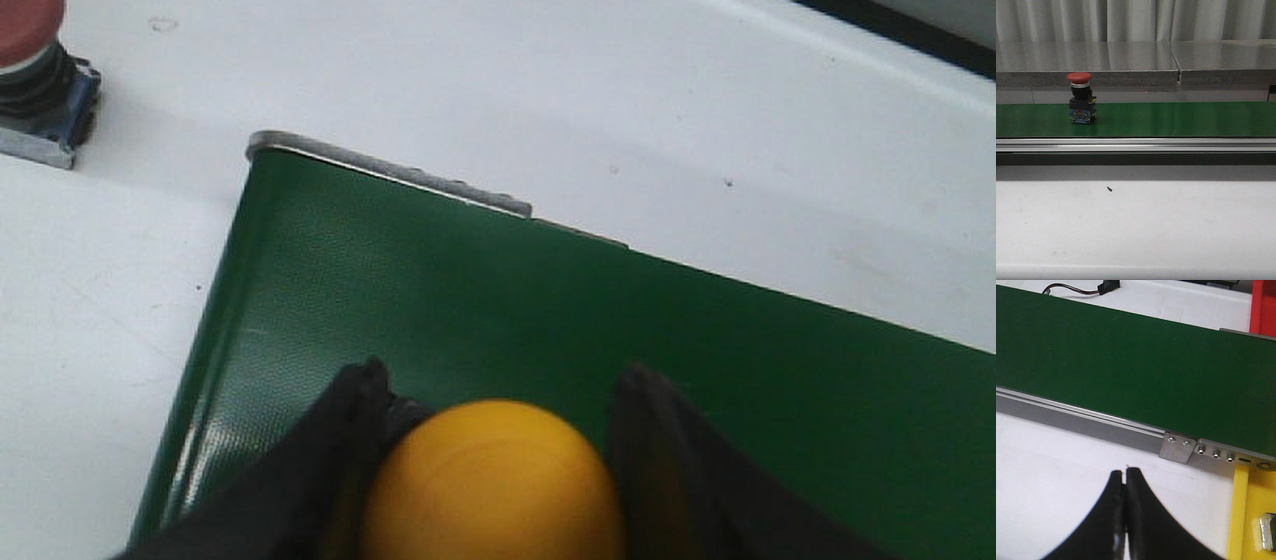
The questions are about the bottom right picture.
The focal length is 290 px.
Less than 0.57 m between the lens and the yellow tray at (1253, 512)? yes
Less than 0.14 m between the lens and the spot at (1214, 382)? no
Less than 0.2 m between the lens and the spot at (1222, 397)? no
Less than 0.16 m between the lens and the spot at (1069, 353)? no
